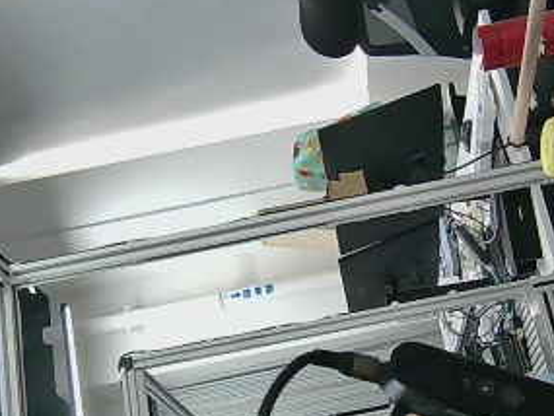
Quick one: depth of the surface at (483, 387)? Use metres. 0.332 m
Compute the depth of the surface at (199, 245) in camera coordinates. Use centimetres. 149.4 cm
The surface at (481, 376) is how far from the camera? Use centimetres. 33.4 cm
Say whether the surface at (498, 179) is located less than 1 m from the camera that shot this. nope
